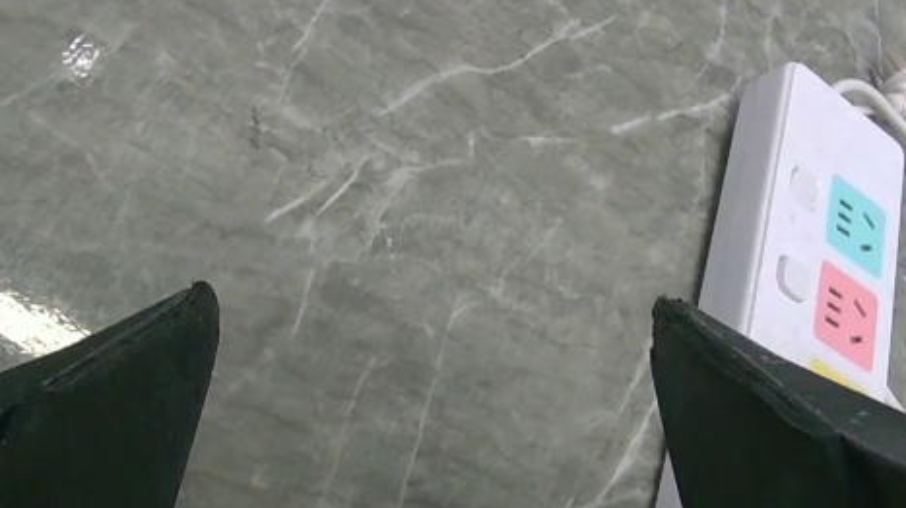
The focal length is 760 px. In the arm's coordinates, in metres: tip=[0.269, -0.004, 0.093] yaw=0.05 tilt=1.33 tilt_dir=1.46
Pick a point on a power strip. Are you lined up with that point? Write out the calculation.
Power strip: at (800, 274)
Going straight down, the gripper lands at: (290, 377)
Error right in the image ≈ 0.178 m
Error up in the image ≈ 0.051 m
Image right, in the arm's axes = (cos(yaw), sin(yaw)) = (cos(0.05), sin(0.05)) = (0.999, 0.050)
Image up, in the arm's axes = (-sin(yaw), cos(yaw)) = (-0.050, 0.999)
Move = error right × image right + error up × image up = 0.178 × (0.999, 0.050) + 0.051 × (-0.050, 0.999) = (0.175, 0.060) m
Goal = tip + move = (0.269, -0.004) + (0.175, 0.060) = (0.444, 0.056) m
Distance to move = √(0.175² + 0.060²) = 0.185 m
Lined up (within 0.02 m)? 0.185 ≥ 0.02, so no
